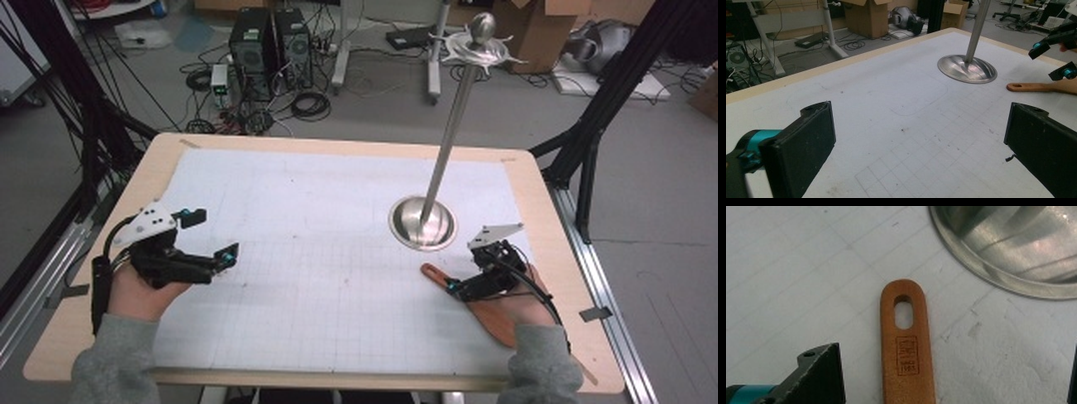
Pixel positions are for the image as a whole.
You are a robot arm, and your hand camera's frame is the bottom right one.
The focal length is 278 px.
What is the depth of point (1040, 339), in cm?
15.4
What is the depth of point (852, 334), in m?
0.148
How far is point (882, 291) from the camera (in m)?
0.152
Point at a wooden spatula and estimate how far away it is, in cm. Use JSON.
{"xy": [909, 385], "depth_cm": 13.1}
